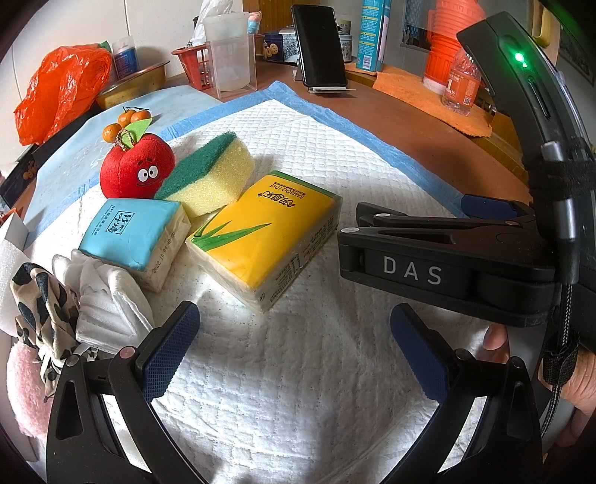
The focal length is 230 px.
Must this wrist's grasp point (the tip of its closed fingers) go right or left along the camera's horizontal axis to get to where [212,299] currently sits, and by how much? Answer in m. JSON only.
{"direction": "left", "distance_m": 0.044}

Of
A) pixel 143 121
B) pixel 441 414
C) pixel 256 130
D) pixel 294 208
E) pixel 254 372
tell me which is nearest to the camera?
pixel 441 414

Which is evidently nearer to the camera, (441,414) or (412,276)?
(441,414)

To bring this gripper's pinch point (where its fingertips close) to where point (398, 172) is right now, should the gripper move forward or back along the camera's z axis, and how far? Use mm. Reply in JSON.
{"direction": "forward", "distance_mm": 50}

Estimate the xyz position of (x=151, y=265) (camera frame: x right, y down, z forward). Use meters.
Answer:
(-0.076, 0.012, 0.103)

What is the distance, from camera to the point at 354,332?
0.346 feet

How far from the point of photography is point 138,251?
100mm

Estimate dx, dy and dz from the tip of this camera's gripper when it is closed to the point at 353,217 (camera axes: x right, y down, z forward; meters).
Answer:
(0.039, -0.052, 0.019)

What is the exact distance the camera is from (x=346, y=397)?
8.7 centimetres

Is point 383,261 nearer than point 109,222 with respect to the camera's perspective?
Yes

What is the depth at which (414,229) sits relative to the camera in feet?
0.25

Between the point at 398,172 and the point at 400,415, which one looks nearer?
the point at 400,415

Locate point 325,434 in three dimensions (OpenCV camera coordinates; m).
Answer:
(0.014, 0.087, 0.076)

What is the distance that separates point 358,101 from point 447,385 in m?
0.35

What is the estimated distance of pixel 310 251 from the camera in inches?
4.73

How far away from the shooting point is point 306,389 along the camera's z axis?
9.0 cm

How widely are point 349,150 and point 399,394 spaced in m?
0.19

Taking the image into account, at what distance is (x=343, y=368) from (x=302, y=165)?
15.2cm

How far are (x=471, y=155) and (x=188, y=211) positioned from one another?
32.1 cm

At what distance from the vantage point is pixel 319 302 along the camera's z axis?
0.12 meters

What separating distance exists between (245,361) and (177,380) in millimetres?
38

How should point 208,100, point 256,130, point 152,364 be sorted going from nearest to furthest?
point 152,364 → point 256,130 → point 208,100

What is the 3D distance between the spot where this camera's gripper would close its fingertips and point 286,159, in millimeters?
122

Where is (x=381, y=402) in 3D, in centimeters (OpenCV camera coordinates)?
(4.1, 7.6, 8.4)

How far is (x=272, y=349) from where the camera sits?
0.10 meters

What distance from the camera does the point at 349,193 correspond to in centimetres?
16.4

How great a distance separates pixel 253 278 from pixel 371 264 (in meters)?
0.05
